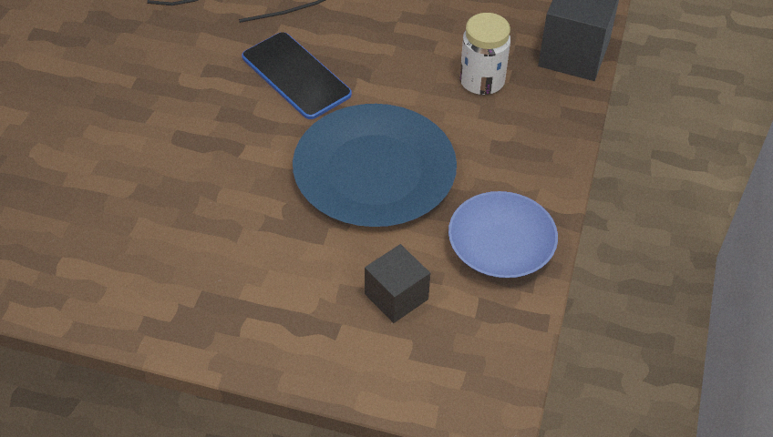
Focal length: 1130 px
I want to know how far point 592,208 is from the camera. No need to be exact. Depth: 8 feet.
What depth would a depth sensor at the camera report for point 393,199? No need to be exact. Approximately 4 feet.
Camera distance of the phone at 296,76? No need to be exact. It's 5 feet away.
If I drew a straight line from the box at 577,36 to the plate at 375,165, how long would it be? No need to be exact. The distance is about 1 foot.
Tell me the distance from the camera to the jar at 485,53. No need to be exact. It's about 5 feet away.
